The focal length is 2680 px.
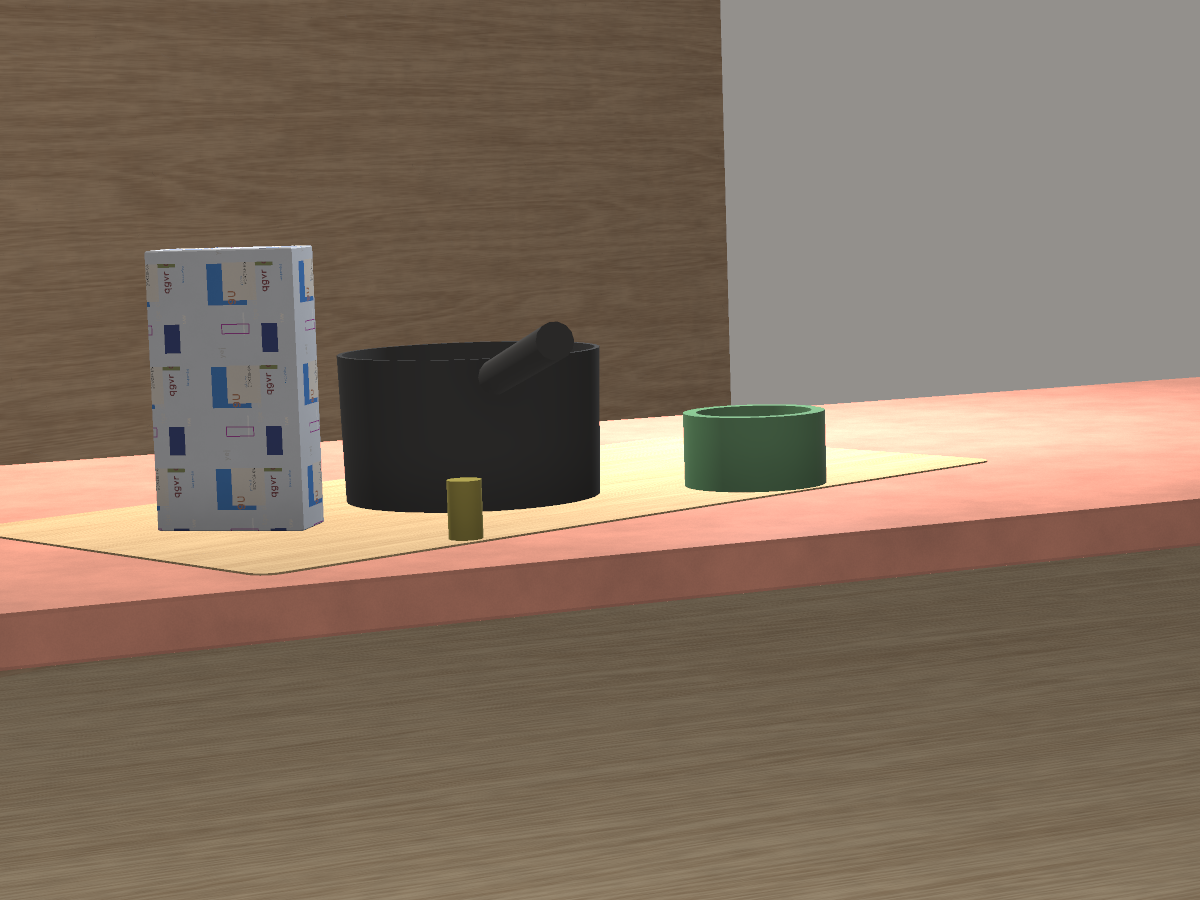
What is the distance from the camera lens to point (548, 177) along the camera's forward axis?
6498mm

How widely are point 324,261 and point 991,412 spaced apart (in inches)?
151.11

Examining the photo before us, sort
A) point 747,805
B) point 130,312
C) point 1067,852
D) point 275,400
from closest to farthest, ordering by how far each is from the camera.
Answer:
point 275,400 < point 1067,852 < point 747,805 < point 130,312

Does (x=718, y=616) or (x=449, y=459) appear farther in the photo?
(x=718, y=616)

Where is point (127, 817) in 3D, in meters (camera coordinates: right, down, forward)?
(-0.718, 0.558, 4.074)

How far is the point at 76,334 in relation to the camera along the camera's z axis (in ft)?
17.640

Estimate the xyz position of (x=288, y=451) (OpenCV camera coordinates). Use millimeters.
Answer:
(-185, 1, 1597)

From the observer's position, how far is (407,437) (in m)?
1.665

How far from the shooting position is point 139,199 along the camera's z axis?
549.1cm

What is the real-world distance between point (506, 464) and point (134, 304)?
3.944 meters

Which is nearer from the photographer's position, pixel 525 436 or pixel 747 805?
pixel 525 436

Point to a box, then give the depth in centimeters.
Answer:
(234, 388), 160.0 centimeters

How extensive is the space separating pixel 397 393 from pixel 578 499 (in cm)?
13.5

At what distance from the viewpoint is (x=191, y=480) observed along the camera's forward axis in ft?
5.290

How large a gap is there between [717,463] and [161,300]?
1.220ft

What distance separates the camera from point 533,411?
5.469 ft

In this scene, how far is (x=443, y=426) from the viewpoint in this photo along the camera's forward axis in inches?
65.25

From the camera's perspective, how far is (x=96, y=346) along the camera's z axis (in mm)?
5418
